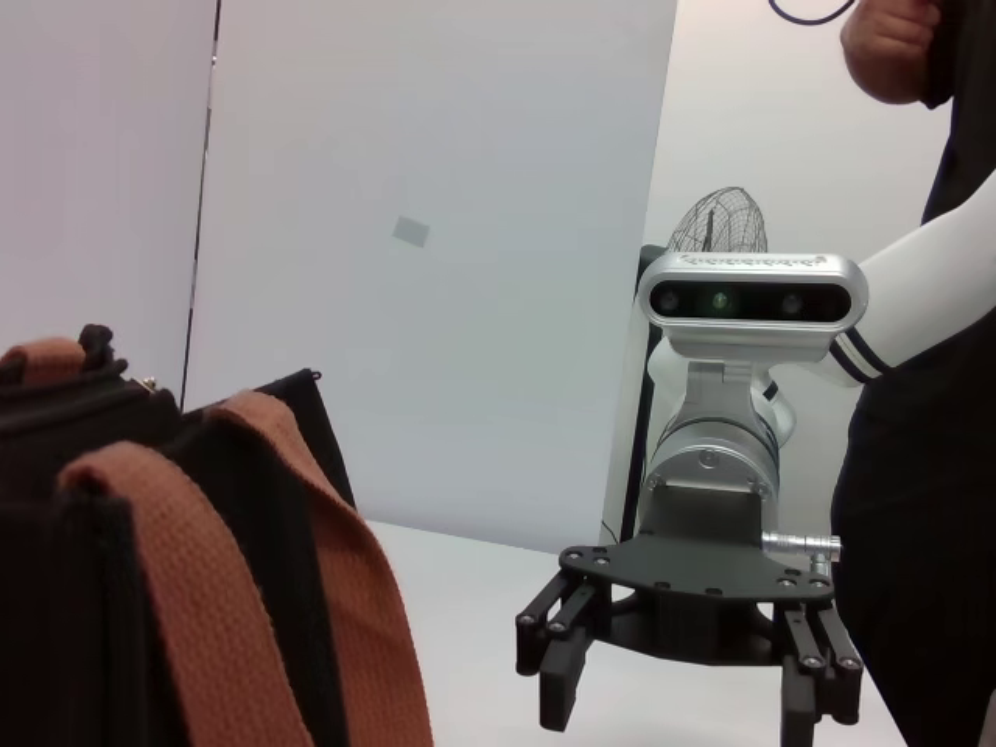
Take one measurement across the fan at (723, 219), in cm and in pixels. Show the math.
Actual size ≈ 17.6 cm
Endpoints: (684, 219), (763, 220)
Size in the image = sqrt((763 - 684)^2 + (220 - 219)^2) = 79 px
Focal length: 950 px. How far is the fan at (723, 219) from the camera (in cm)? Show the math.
Distance = focal length * actual size / size in the image = 950 * 17.6 / 79 = 211.6 cm
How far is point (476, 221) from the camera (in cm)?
81.3
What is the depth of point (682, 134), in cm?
217.0
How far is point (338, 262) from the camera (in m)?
0.840
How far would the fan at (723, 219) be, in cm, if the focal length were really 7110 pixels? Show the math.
Distance = focal length * actual size / size in the image = 7110 * 17.6 / 79 = 1584.0 cm
